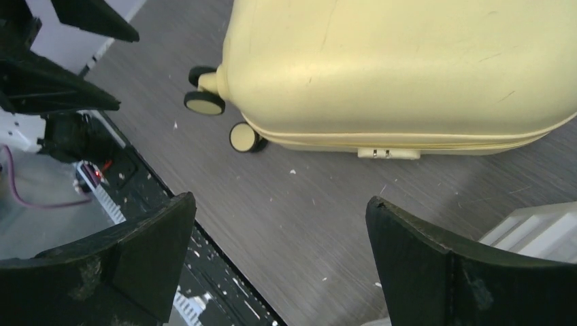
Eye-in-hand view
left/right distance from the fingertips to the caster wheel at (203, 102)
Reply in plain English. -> Estimate: 0.101 m left.
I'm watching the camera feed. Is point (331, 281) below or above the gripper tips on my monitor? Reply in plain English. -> In the 2D image, point (331, 281) is below the gripper tips.
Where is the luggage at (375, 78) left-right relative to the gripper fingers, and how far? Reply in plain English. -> From here, 0.090 m right.
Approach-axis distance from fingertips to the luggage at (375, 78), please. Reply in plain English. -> The luggage at (375, 78): 0.162 m.
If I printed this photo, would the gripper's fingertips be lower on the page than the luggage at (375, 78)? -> Yes.
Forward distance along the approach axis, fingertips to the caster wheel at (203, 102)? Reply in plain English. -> About 0.224 m.
